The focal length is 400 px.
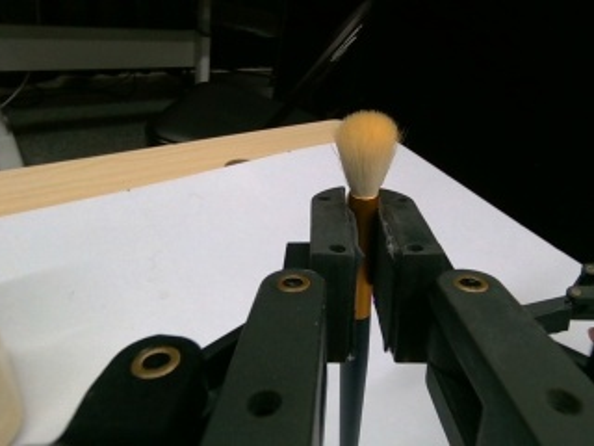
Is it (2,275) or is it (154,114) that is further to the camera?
(154,114)

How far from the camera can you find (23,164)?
58.29 inches

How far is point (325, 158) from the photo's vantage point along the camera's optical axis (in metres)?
0.543

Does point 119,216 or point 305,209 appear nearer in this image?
point 119,216

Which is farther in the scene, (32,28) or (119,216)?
(32,28)

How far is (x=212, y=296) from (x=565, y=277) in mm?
383

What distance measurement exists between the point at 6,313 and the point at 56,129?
5.401 ft

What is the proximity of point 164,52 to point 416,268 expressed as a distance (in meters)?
1.853

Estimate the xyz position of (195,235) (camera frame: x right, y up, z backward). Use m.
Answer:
(-0.093, -0.011, -0.387)

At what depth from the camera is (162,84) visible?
2.193 metres

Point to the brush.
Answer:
(362, 242)

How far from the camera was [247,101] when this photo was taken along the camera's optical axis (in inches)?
44.89

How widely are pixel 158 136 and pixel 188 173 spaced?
503 mm

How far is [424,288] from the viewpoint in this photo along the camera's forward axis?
0.078 m

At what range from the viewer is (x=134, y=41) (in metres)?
1.610

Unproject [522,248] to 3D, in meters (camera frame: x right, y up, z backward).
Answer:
(0.272, -0.030, -0.462)

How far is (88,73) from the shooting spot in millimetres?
2070

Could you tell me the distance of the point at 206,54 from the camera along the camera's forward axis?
170.3cm
